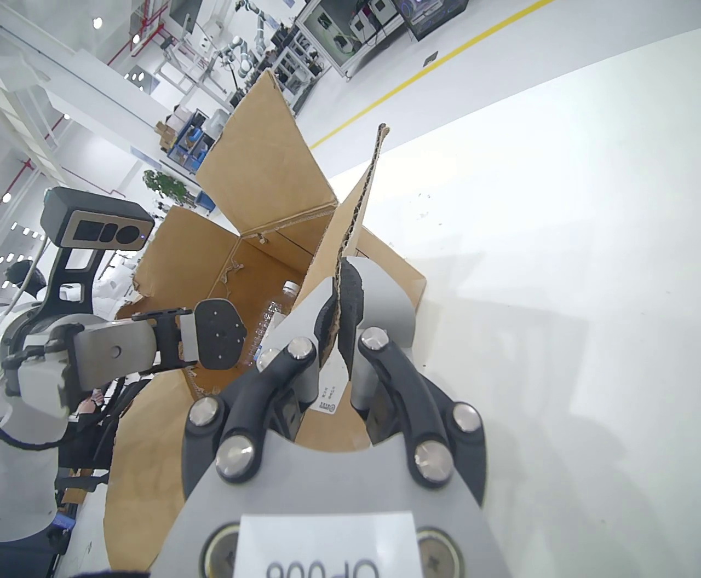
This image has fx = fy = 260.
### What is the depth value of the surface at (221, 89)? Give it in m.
approx. 4.835 meters

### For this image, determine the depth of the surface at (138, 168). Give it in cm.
approx. 552.7 centimeters

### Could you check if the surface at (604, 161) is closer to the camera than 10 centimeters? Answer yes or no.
no

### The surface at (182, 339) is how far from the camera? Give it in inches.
approx. 8.2 inches

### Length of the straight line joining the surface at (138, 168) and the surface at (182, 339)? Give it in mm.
approx. 7198 millimeters

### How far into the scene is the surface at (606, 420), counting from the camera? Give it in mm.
approx. 161 millimeters

